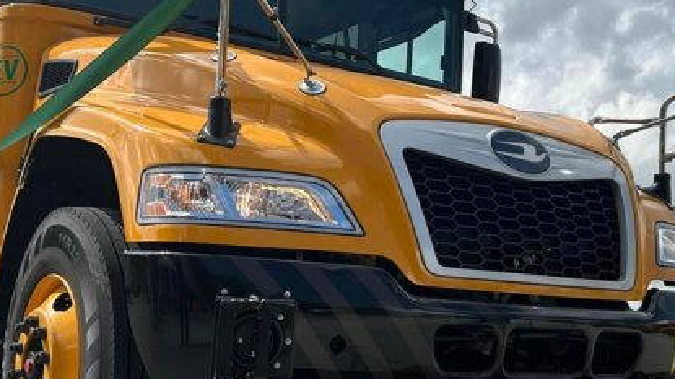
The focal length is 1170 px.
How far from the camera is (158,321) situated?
3.08 metres

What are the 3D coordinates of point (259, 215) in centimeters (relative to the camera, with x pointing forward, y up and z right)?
(316, -7, -21)

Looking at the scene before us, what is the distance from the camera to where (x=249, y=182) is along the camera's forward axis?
10.5 ft

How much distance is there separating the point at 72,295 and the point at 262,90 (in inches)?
32.7

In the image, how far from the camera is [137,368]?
3.28m

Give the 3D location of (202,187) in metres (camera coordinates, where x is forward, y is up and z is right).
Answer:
(3.17, 0.00, -0.36)

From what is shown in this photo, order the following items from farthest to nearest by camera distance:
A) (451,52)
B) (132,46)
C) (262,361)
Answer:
(451,52), (132,46), (262,361)

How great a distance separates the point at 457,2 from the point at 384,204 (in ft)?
7.78

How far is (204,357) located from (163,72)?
108 cm

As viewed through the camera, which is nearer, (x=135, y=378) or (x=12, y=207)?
(x=135, y=378)

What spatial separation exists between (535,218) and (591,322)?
36cm

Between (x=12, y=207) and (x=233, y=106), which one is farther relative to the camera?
(x=12, y=207)

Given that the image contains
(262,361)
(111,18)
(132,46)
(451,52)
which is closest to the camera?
(262,361)

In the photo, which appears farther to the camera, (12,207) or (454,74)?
(454,74)

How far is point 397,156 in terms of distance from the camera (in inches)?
134

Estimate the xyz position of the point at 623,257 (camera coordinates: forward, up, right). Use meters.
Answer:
(3.78, -0.22, 0.92)

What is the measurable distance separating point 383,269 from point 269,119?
605 mm

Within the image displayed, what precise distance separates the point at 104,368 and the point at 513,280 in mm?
1195

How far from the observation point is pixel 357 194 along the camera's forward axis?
3.31m

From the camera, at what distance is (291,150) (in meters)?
3.32

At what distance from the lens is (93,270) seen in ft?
11.0

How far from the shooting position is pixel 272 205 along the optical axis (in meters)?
3.19

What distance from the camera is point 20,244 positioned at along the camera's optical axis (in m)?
4.28
